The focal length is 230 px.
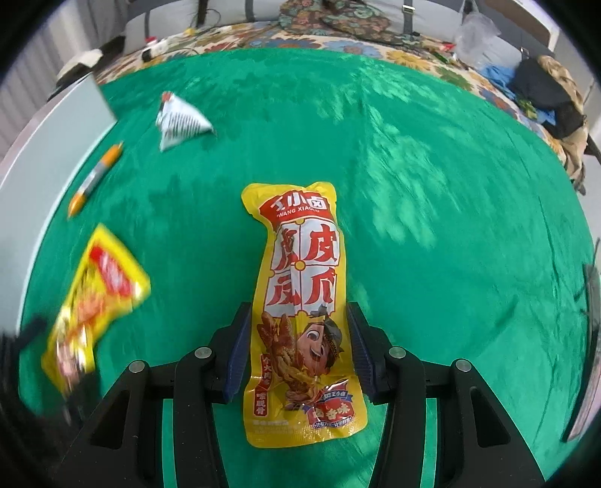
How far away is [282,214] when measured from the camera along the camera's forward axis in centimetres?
12.9

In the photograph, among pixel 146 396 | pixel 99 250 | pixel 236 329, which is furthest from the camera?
pixel 99 250

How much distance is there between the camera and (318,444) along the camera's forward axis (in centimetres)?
9.5

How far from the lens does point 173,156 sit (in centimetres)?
18.1

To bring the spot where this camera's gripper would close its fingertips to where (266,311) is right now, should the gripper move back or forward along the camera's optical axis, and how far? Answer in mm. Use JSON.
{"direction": "back", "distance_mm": 22}

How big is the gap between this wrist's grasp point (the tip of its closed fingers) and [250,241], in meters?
0.05

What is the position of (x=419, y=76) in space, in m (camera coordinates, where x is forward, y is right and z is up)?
(0.255, 0.191, 0.273)

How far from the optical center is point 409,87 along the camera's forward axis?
23.2 centimetres

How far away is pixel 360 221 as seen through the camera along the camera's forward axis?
0.489ft

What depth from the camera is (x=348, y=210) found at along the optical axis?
152mm

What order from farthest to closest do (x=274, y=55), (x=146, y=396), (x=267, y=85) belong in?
(x=274, y=55) > (x=267, y=85) > (x=146, y=396)

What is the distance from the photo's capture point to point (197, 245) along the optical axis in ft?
0.47

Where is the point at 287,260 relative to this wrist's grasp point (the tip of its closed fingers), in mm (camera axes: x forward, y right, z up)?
(-15, -7, 31)

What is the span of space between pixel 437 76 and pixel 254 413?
770 mm

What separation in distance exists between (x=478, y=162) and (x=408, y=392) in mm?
240

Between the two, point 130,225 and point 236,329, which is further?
point 130,225

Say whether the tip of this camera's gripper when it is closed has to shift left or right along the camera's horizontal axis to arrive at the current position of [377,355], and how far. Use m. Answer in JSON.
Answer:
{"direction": "right", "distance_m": 0.028}

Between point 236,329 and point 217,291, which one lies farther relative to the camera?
point 217,291

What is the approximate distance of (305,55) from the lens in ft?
0.88

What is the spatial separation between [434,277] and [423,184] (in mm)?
77

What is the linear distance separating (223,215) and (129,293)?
0.286 feet

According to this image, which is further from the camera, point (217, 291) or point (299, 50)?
point (299, 50)

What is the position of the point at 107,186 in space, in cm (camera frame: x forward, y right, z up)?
(17.3, -19.6, 6.4)

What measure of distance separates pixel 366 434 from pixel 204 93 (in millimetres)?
362

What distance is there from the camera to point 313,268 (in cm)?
11.1

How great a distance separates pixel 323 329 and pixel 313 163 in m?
0.12

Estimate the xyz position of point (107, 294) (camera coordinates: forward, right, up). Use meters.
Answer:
(0.120, -0.133, -0.032)
